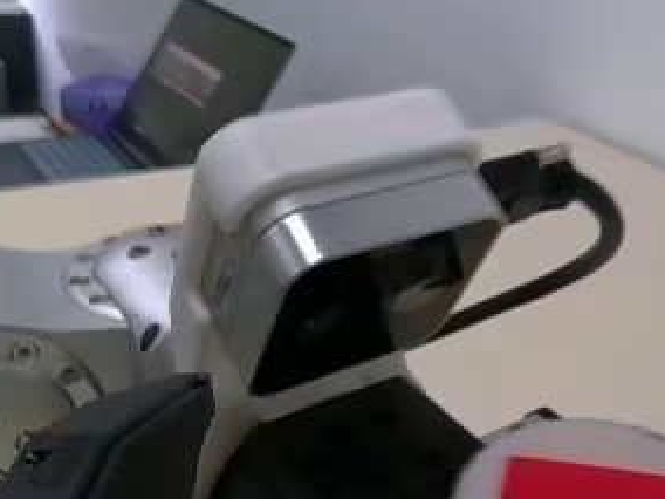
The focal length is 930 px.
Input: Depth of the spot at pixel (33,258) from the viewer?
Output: about 23.2 centimetres
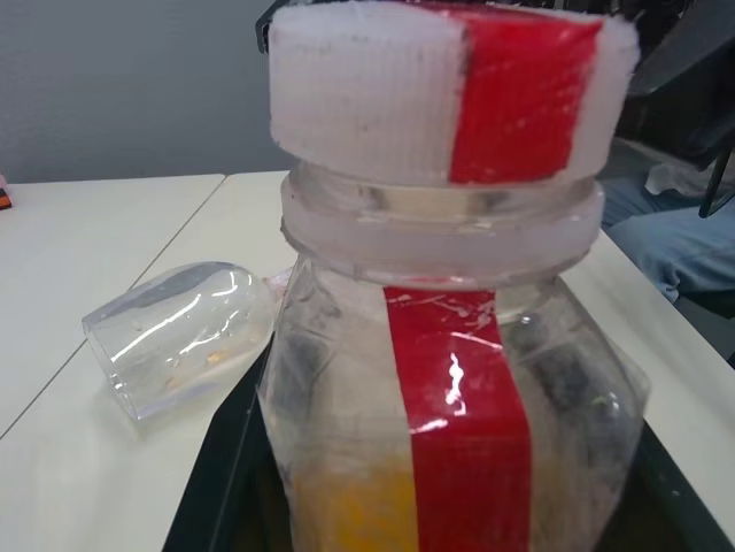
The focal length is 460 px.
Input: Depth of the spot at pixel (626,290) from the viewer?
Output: about 32.1 centimetres
